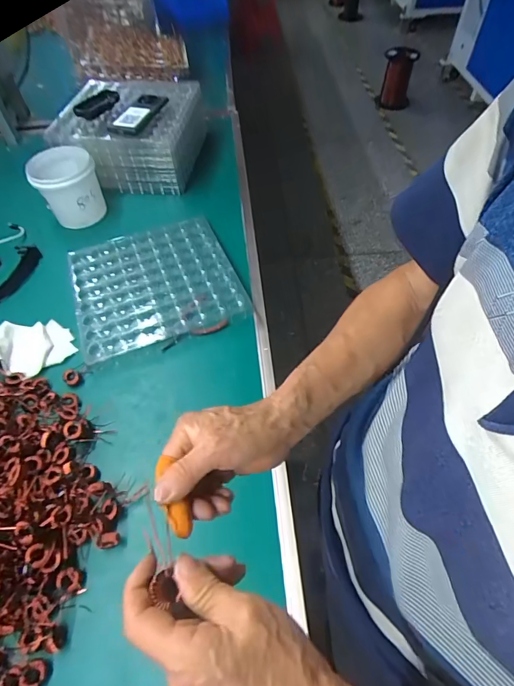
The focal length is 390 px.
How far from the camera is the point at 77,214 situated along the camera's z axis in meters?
0.814

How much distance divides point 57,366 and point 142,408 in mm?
167

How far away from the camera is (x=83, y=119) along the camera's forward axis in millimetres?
831

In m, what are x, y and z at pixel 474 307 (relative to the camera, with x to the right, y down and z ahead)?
(0.123, -0.020, 0.223)

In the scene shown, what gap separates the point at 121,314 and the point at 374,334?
1.498 ft

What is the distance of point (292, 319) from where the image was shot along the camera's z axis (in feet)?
5.402

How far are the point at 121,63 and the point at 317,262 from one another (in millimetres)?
1014

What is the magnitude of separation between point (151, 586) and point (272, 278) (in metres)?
1.518

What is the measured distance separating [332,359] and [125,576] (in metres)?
0.381

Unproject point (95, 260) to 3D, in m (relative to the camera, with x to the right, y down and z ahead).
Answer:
(-0.312, -0.158, 0.757)

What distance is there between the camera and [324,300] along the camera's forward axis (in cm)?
165.2

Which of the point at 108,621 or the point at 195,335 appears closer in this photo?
the point at 108,621

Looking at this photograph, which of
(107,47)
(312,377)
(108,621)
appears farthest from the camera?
(107,47)

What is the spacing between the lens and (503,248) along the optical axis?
8.14 inches

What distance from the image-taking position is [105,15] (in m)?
1.075

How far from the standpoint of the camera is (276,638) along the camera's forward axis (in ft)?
0.747

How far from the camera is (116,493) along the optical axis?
0.512 metres

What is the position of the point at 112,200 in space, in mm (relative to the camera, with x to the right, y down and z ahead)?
(-324, -320, 882)

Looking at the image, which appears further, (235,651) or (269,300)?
(269,300)

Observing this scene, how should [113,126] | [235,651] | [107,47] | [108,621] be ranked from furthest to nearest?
[107,47]
[113,126]
[108,621]
[235,651]

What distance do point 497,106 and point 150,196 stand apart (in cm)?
75.9

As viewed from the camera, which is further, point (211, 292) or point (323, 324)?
point (323, 324)

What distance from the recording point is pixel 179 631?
0.221 metres
